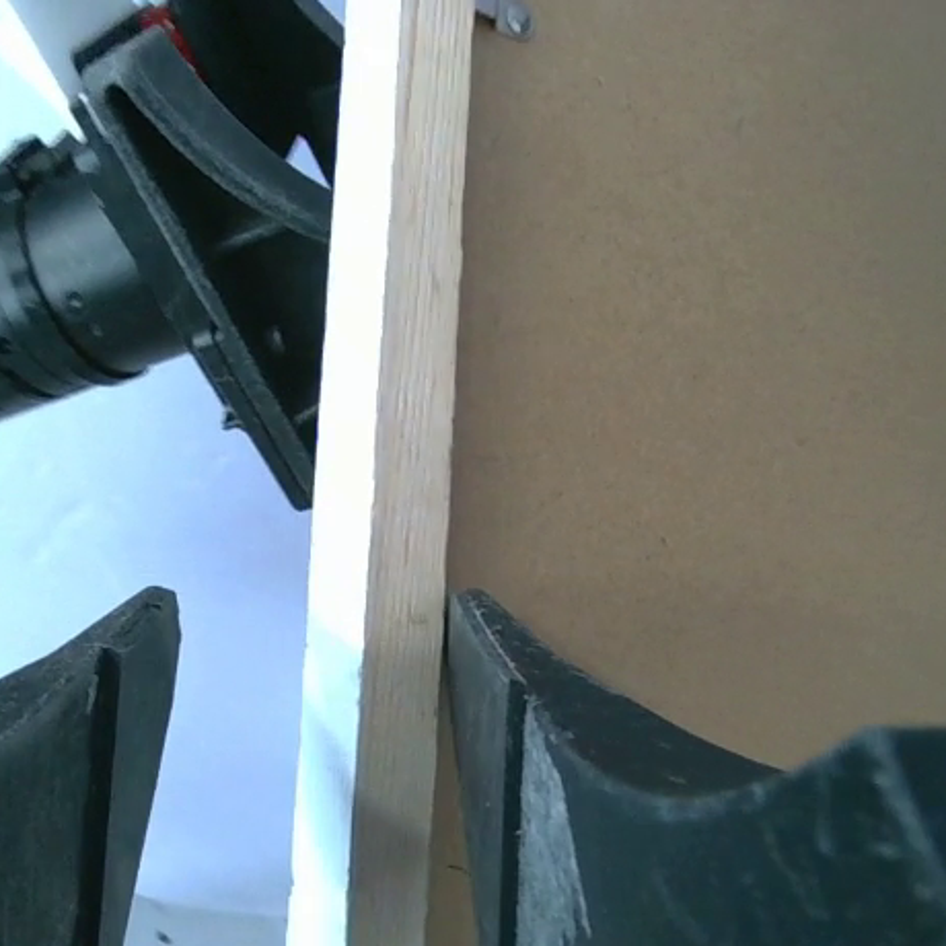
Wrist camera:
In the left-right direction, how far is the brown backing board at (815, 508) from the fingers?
Approximately 10.5 centimeters to the right.
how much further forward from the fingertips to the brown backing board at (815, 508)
Still 3.4 centimeters.
